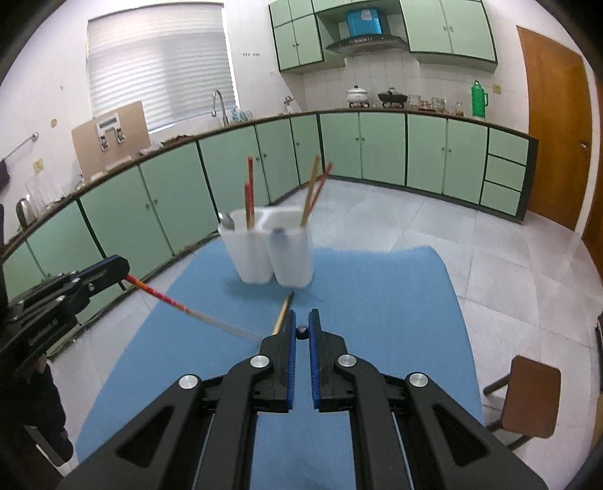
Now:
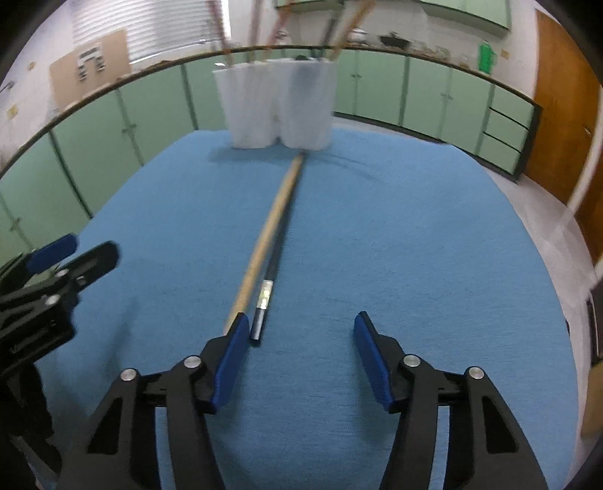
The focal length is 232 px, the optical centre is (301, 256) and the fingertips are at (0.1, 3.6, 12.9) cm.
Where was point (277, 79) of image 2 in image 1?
[267, 243]
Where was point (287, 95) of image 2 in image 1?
[274, 255]
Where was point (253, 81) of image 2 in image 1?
[250, 242]
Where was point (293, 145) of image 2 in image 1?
[284, 285]
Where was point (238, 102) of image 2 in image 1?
[241, 255]
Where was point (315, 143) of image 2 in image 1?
[300, 282]
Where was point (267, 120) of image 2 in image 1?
[265, 265]
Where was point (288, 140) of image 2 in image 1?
[280, 282]
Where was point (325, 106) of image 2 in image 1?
[303, 258]
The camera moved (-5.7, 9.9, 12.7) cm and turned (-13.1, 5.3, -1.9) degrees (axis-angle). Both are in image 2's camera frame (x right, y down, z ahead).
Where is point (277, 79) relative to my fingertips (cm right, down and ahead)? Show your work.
Same point in image 1: (267, 243)
Lens distortion: too large to triangulate
Depth by eye ≈ 20.6 cm
Right of the camera ≈ -2.7 cm
Down from the camera ≈ -20.1 cm
From the fingertips = (right, down, depth) - fingertips = (-2.7, -20.1, 20.6) - (0.1, 3.6, 12.9) = (-2.8, -23.7, 7.7) cm
Is that point where the fingertips would close? no
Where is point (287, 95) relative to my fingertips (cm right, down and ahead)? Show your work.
Same point in image 1: (274, 255)
Lens distortion: too large to triangulate
Depth by eye ≈ 22.2 cm
Right of the camera ≈ -1.7 cm
Down from the camera ≈ -18.7 cm
From the fingertips = (right, down, depth) - fingertips = (-1.7, -18.7, 22.2) - (0.1, 3.6, 12.9) = (-1.8, -22.3, 9.3) cm
Is that point where the fingertips would close? no
